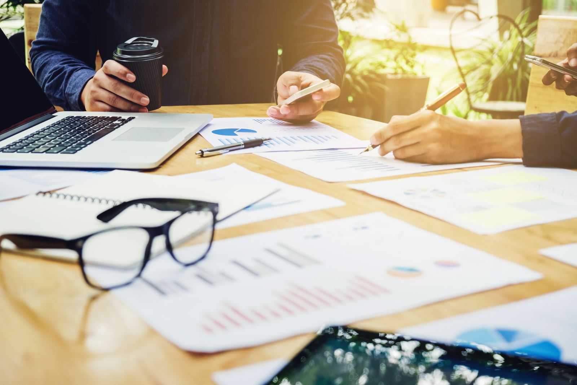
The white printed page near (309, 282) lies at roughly 21.8 inches from the camera.
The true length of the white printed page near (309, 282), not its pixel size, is 12.8 inches.
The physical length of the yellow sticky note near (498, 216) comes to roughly 3.1 inches.
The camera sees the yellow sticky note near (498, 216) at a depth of 26.2 inches.
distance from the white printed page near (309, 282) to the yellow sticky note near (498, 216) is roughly 8.6 inches
